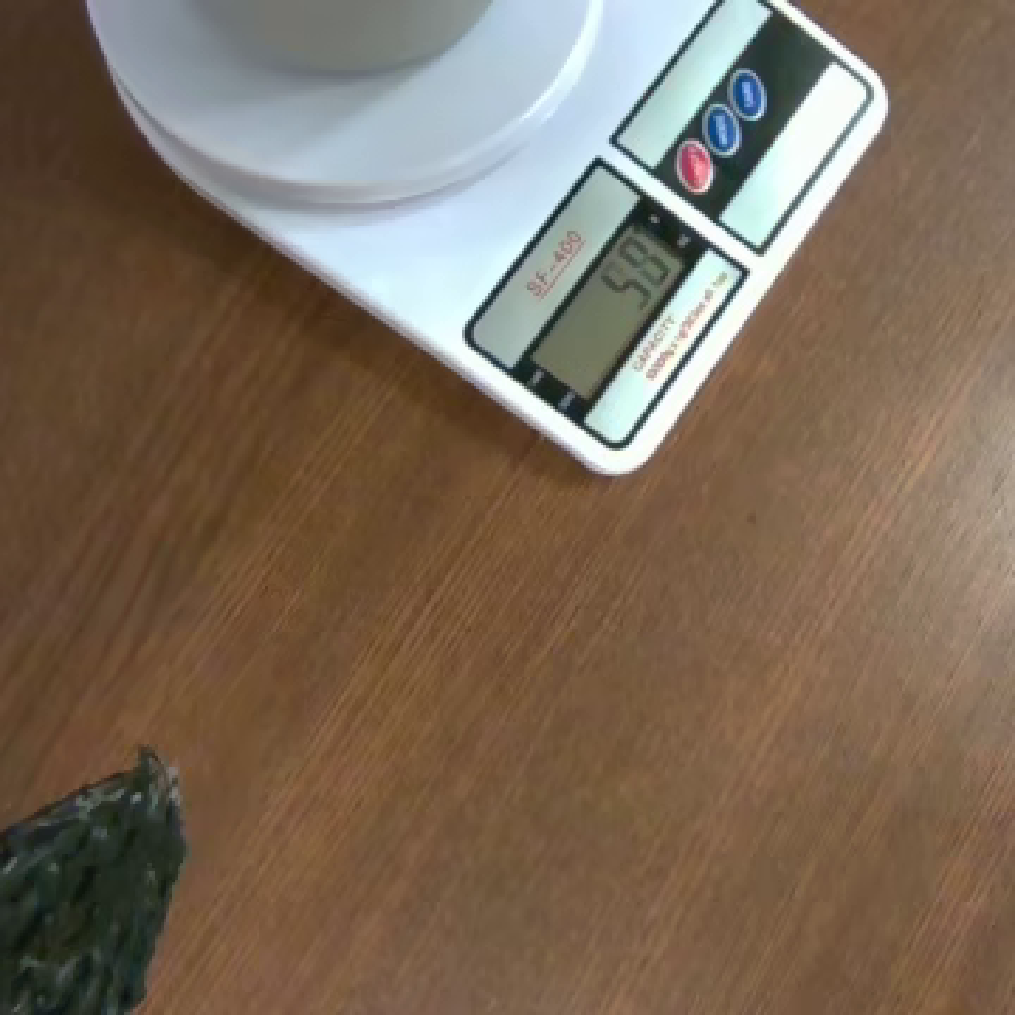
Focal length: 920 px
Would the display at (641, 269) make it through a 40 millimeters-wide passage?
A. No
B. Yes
B. Yes
